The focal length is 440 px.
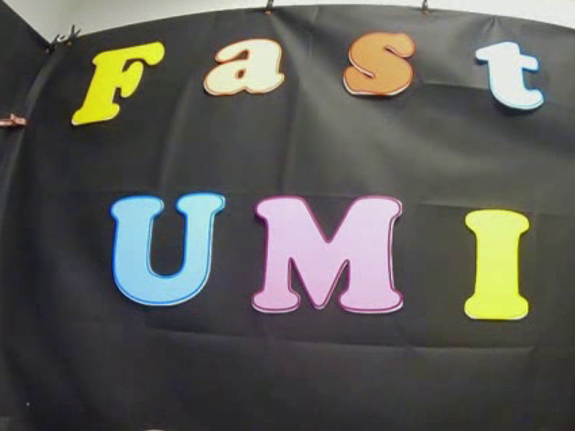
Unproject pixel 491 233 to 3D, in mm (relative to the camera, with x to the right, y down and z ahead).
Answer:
(517, 46, 1026)

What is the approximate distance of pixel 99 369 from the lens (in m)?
1.124

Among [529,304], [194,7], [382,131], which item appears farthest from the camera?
[194,7]

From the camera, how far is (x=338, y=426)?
0.991m

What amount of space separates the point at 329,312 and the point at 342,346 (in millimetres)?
102

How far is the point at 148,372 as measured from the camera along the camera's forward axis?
1.103 meters

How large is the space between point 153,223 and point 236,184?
0.263 m

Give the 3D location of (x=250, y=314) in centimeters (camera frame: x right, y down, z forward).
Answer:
(-10.2, 27.9, 108.7)

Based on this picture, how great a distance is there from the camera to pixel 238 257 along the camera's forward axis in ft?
3.684

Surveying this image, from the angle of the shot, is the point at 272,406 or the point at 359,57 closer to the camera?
the point at 272,406

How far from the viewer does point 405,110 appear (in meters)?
1.152

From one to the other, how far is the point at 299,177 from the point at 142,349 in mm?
683

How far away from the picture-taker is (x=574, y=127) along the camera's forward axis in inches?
42.00

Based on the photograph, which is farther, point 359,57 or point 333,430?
point 359,57

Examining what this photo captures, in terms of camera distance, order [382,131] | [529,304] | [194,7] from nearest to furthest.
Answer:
1. [529,304]
2. [382,131]
3. [194,7]

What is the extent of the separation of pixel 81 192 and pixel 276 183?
0.623 metres

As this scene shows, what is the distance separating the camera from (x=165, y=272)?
1.147 meters

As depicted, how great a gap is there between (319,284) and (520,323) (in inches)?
20.86

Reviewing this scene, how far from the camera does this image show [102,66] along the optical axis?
52.18 inches

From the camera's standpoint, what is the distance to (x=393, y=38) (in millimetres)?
1215

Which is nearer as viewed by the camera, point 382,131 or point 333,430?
point 333,430

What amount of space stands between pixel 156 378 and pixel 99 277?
357mm

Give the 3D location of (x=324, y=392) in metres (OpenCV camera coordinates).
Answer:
(0.069, 0.505, 1.015)
